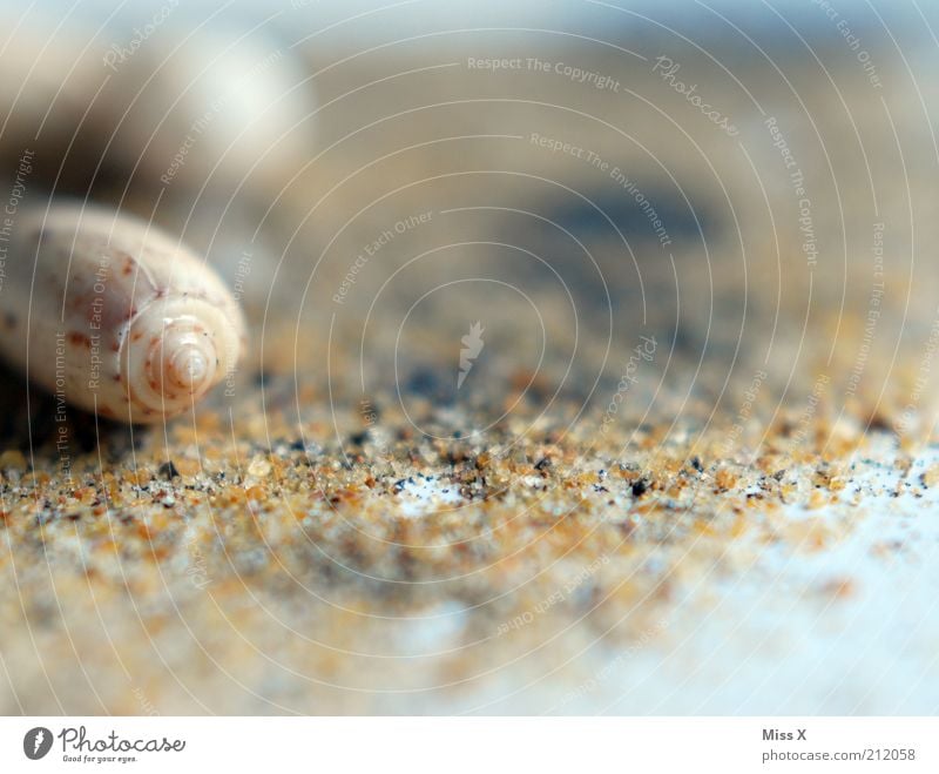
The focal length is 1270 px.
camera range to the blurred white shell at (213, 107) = 7.5 cm
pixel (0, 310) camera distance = 7.1 cm
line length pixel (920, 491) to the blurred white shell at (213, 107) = 4.7 cm
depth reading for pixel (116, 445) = 7.3 cm
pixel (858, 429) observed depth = 7.6 cm
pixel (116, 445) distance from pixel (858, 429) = 4.3 cm
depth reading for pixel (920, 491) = 7.3 cm
